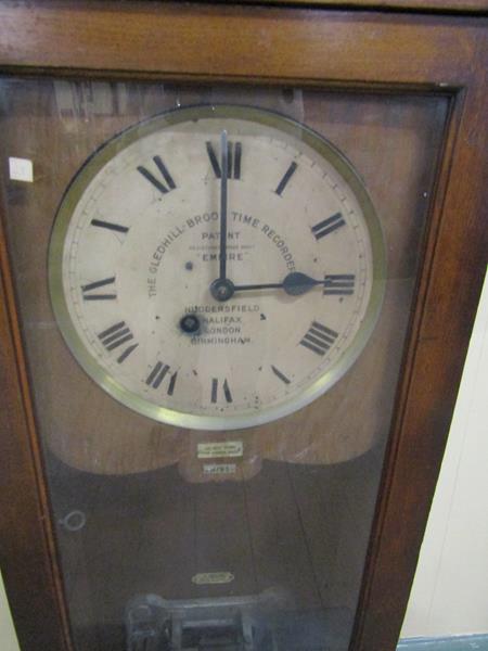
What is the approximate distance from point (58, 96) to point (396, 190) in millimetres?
369

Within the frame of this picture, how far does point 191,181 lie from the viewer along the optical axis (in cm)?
60

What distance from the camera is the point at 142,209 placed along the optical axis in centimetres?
60

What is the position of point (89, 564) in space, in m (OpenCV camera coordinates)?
(-0.22, 0.35, 0.79)

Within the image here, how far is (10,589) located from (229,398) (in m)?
0.36

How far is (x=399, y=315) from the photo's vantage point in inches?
25.6

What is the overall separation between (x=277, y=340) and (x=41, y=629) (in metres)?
0.49

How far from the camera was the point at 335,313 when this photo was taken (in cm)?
67

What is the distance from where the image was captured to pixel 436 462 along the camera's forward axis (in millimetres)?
653

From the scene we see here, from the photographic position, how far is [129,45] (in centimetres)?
47

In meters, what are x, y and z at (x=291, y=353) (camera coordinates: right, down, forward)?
(0.06, 0.03, 0.69)

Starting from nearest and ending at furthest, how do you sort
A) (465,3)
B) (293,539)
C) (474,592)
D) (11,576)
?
(465,3)
(11,576)
(293,539)
(474,592)

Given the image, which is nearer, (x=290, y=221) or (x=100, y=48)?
(x=100, y=48)

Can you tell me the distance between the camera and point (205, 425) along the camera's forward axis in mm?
718

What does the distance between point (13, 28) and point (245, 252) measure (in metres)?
0.31

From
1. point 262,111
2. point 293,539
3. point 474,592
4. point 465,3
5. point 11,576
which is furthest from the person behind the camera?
point 474,592

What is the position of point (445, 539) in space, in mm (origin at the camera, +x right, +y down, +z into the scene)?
(392, 418, 1062)

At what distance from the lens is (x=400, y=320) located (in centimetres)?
65

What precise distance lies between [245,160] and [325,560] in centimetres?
61

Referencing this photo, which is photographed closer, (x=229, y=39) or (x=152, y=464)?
(x=229, y=39)

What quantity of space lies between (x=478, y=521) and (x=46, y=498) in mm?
806

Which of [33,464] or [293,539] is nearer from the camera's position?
[33,464]

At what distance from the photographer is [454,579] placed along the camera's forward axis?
1.11 meters
